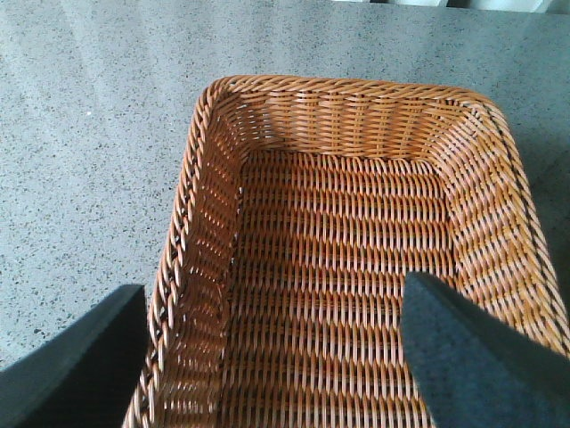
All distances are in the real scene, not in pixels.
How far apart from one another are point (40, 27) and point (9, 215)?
0.240 metres

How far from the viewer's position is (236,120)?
0.369 meters

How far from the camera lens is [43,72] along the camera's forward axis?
0.447 m

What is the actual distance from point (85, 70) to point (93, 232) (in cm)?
19.1

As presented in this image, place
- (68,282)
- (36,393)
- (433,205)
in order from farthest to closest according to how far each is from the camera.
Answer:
(433,205)
(68,282)
(36,393)

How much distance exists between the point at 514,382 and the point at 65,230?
0.354 m

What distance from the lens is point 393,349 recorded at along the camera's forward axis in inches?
11.72

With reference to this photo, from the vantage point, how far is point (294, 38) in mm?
494

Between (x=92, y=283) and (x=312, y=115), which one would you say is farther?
(x=312, y=115)

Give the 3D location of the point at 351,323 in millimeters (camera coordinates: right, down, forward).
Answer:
(46, 90, 307)

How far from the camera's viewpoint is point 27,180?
377 mm

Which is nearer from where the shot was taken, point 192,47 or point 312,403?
point 312,403

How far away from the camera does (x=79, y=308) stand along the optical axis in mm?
319

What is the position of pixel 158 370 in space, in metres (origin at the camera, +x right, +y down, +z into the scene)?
(-0.068, 0.094, 0.235)

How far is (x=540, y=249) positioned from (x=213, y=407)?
9.08 inches

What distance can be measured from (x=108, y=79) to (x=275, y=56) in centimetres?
17.5

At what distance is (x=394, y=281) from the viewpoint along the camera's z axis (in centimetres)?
32.4

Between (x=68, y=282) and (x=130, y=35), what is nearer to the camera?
(x=68, y=282)

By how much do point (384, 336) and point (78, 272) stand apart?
0.230 m

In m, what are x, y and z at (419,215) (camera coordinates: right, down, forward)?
(0.109, 0.017, 0.354)

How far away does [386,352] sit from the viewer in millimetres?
297

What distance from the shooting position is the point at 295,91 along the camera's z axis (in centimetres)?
35.6

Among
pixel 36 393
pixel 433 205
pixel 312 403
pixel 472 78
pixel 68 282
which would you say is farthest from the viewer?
pixel 472 78
